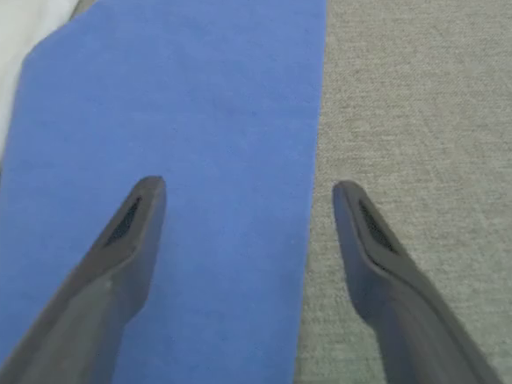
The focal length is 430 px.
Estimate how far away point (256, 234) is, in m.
0.115
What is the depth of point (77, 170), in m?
0.131
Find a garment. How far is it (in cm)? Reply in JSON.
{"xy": [168, 88], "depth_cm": 15.3}
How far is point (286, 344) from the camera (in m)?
0.097
